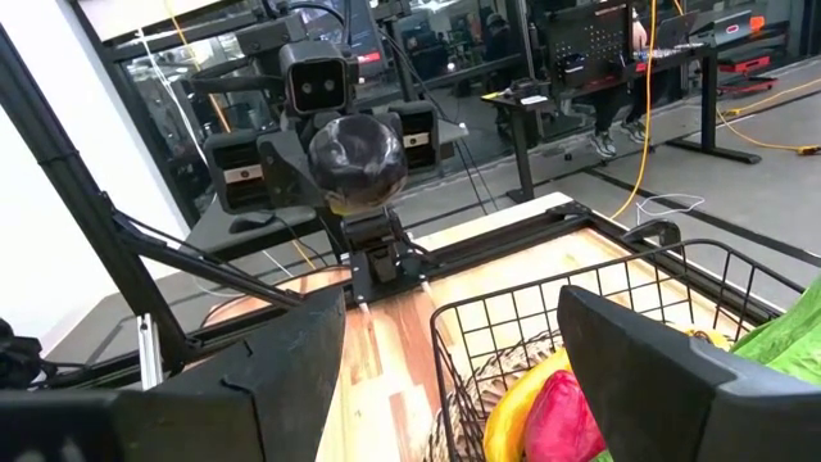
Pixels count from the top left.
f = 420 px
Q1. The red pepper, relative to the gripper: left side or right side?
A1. right

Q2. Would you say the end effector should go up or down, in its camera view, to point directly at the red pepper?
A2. down

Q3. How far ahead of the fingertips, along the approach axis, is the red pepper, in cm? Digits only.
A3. 14.6

